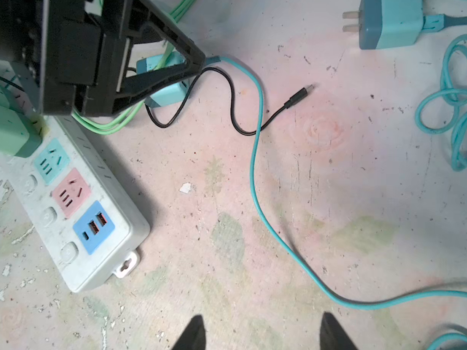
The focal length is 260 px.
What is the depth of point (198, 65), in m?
0.187
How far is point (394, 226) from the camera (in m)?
0.210
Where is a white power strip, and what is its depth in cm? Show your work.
Location: (91, 226)
Edges: (43, 141), (120, 277)
Size in the image = √((120 − 43)² + (277 − 141)²) = 156 px
Real size ≈ 15.1 cm
Distance from the camera = focal length × real size / size in the image = 260 × 15.1 / 156 = 25.2 cm
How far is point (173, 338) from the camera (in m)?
0.231
